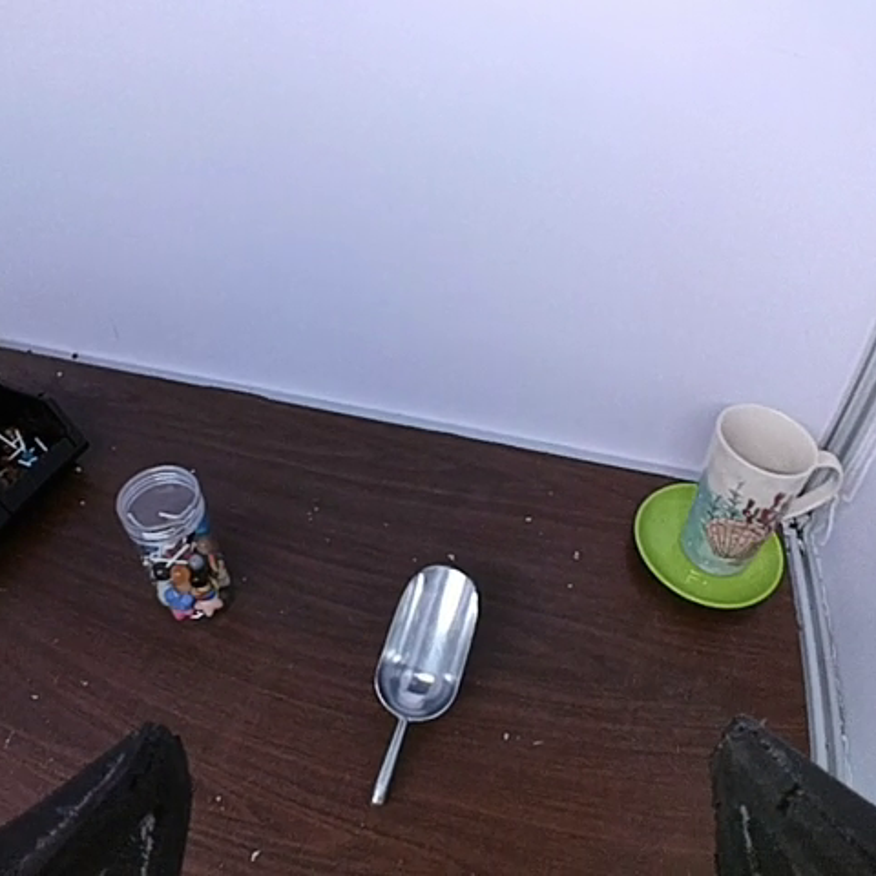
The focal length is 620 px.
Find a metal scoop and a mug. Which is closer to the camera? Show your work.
Metal scoop: pixel (431, 634), depth ≈ 42.3 cm
Mug: pixel (730, 537), depth ≈ 48.0 cm
Comparison: 42.3 < 48.0
Answer: metal scoop
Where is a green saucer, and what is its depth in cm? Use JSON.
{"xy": [661, 515], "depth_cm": 56.5}
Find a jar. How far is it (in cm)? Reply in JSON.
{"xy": [159, 502], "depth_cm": 43.2}
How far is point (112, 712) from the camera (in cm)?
39.8
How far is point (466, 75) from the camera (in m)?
0.459
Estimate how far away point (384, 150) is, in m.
0.518
